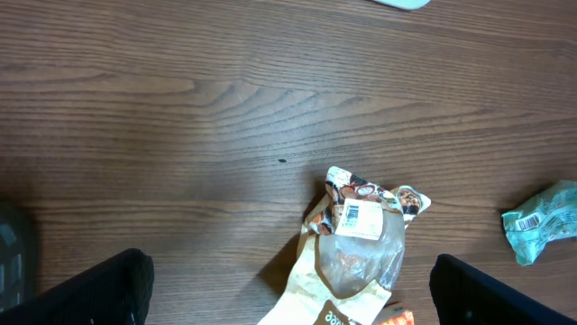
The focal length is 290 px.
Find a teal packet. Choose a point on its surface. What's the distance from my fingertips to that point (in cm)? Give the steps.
Where the fingertips would meet: at (286, 267), depth ≈ 9.5 cm
Teal packet: at (539, 222), depth ≈ 37.6 cm
Forward = object depth − fingertip depth = 37.6 − 9.5 = 28.1 cm
Right of the fingertips ≈ 32.5 cm
Down from the fingertips ≈ 4.3 cm
Total distance = √(forward² + right² + down²) = √(28.1² + 32.5² + 4.3²) = 43.2 cm
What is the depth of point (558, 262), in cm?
42.3
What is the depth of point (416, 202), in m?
0.33
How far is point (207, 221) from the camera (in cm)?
30.7
